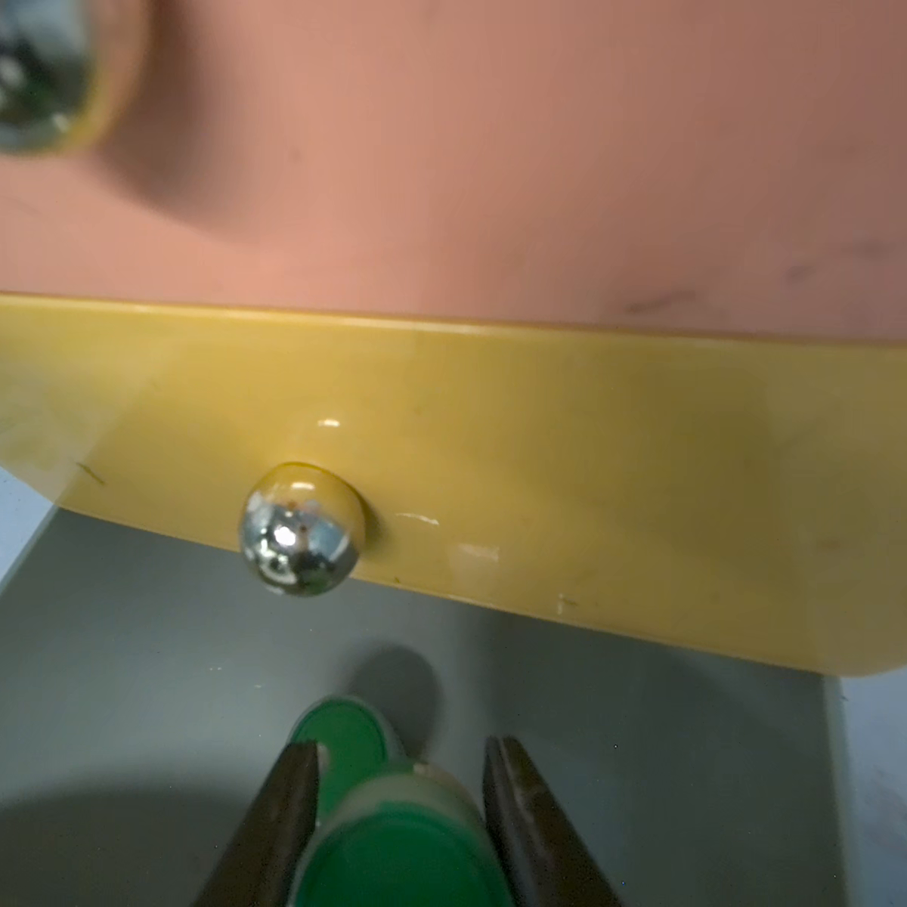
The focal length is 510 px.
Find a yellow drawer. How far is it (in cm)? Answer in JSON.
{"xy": [827, 508], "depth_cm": 6.2}
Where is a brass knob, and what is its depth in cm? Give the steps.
Pixel: (302, 521)
Endpoints: (277, 591), (325, 471)
Span in pixels = √((325 - 277)² + (591 - 471)²) = 129 px
Physical span ≈ 2.2 cm
Distance = focal length · physical span / span in pixels = 510 · 2.2 / 129 = 8.7 cm
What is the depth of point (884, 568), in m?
0.069
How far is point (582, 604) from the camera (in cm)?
10.3
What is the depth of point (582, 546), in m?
0.085
